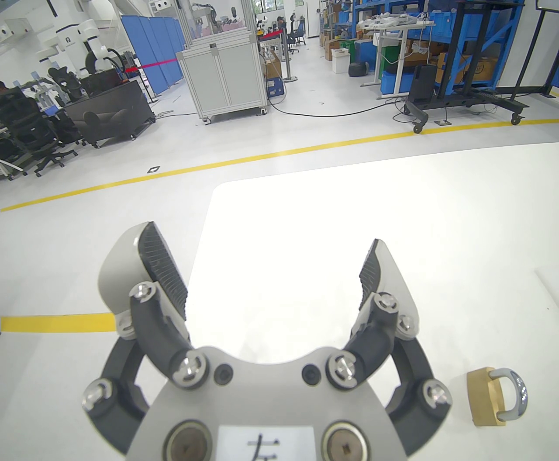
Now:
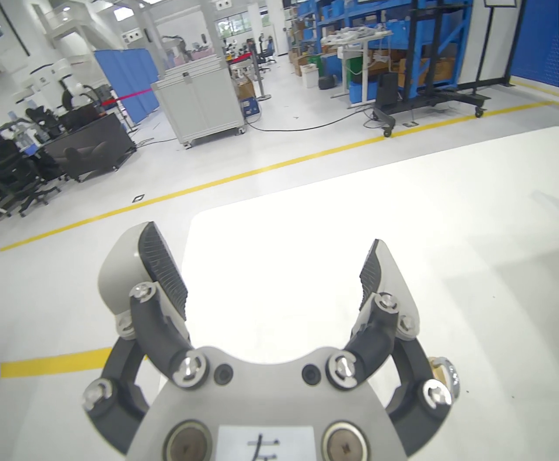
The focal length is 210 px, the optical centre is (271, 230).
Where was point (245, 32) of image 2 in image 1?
[276, 9]
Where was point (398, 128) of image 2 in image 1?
[429, 125]
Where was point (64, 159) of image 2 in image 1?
[83, 123]
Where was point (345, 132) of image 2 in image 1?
[373, 124]
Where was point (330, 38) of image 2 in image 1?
[368, 22]
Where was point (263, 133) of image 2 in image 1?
[286, 116]
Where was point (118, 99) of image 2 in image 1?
[141, 68]
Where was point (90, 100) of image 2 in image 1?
[113, 65]
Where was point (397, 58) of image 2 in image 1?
[437, 51]
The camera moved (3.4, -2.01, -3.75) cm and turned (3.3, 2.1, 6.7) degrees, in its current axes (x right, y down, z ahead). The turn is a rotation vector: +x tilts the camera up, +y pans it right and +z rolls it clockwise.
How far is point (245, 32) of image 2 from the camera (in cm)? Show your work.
Same point in image 1: (276, 9)
Lens distortion: too large to triangulate
Depth by eye: about 620.5 cm
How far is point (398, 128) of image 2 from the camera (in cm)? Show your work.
Same point in image 1: (429, 125)
Lens distortion: too large to triangulate
Depth by eye: about 205.7 cm
